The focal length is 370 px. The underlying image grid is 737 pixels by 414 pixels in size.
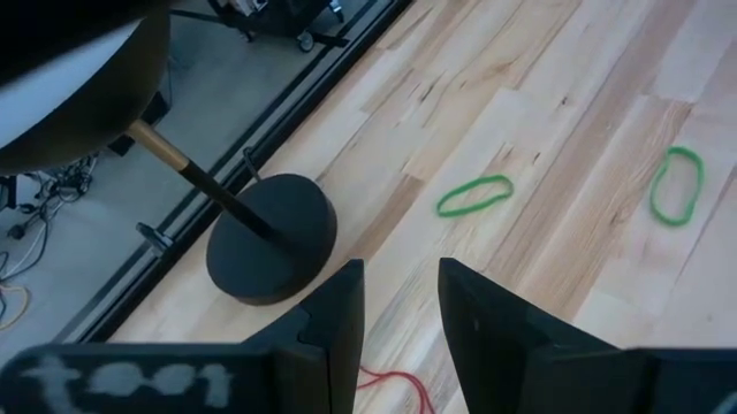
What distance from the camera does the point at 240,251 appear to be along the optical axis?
40.2 centimetres

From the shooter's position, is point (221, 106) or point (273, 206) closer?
point (273, 206)

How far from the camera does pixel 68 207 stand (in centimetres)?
249.2

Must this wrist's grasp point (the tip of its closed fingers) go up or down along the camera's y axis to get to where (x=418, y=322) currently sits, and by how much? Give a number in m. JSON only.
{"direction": "down", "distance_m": 0.077}

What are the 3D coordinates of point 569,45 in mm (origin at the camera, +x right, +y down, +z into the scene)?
(229, -191, 426)

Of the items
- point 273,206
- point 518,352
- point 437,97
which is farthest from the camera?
point 437,97

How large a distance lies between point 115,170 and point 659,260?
9.834 feet

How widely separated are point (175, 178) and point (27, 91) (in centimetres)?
226.4

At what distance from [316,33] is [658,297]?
2.481m

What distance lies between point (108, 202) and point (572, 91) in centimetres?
271.1

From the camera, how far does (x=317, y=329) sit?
65 millimetres

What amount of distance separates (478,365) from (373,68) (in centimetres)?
51.5

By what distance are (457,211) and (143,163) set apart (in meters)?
2.624

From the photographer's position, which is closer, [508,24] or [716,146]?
[716,146]

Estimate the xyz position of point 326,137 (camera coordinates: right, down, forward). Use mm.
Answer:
(-59, -97, 493)

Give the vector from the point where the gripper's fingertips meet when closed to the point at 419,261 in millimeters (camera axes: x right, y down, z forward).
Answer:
(36, 29, 242)

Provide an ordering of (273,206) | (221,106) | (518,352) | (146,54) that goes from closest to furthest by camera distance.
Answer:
(518,352) < (146,54) < (273,206) < (221,106)

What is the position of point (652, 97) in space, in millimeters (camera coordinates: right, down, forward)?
(270, -109, 354)

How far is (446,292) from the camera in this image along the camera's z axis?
0.097 meters

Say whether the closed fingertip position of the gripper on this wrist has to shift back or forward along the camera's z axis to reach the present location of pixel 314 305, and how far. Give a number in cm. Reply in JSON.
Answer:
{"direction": "back", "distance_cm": 3.4}

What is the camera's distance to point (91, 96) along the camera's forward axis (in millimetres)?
191

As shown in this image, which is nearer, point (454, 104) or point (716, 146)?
point (716, 146)

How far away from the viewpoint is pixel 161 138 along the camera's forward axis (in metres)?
0.291

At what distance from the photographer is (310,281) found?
37.9cm

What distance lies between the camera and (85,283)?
6.563ft

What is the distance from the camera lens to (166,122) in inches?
100.29

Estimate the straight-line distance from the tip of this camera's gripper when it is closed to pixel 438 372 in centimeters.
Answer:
22.0
